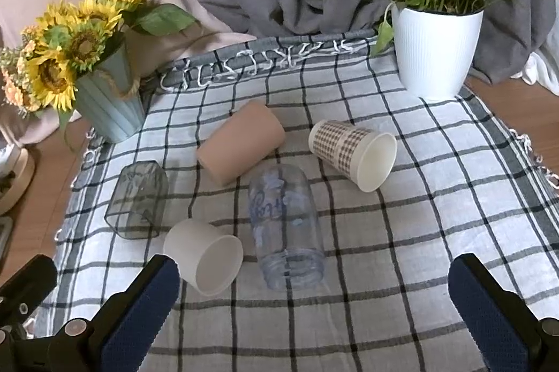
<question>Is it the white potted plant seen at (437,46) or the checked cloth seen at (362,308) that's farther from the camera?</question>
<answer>white potted plant</answer>
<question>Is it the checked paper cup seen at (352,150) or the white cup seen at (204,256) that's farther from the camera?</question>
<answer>checked paper cup</answer>
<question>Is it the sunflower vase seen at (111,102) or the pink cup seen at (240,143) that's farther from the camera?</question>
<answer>sunflower vase</answer>
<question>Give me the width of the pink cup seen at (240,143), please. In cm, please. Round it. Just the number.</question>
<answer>7</answer>
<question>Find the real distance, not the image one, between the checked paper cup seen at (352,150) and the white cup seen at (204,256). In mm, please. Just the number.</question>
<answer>194</answer>
